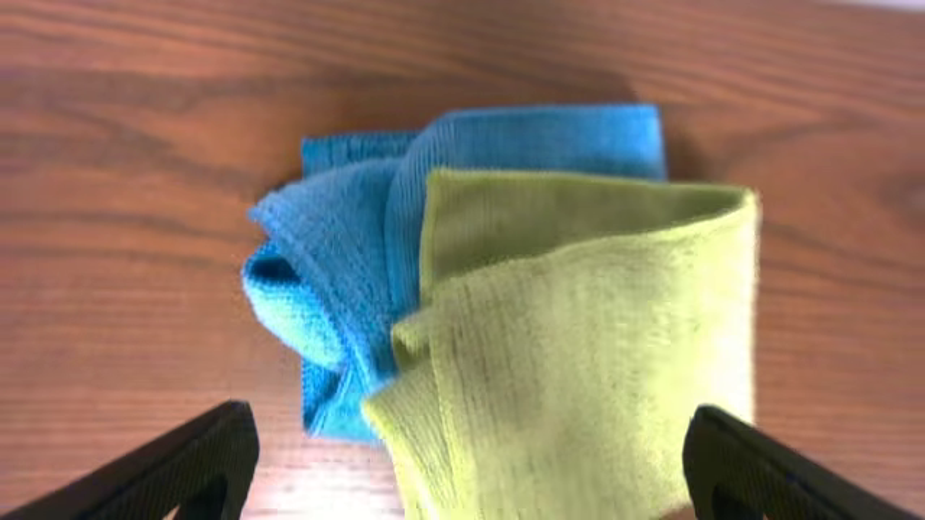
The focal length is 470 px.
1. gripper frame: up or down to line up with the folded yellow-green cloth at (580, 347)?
You'd move down.
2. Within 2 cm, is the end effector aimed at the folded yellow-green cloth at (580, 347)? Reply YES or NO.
NO
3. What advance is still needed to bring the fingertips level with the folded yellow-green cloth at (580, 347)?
Something like 5.5 cm.
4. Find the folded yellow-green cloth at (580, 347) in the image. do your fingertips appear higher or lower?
In the image, the fingertips appear lower than the folded yellow-green cloth at (580, 347).
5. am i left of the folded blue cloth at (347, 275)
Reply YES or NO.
NO
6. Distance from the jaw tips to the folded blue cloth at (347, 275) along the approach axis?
About 7.8 cm along the axis.
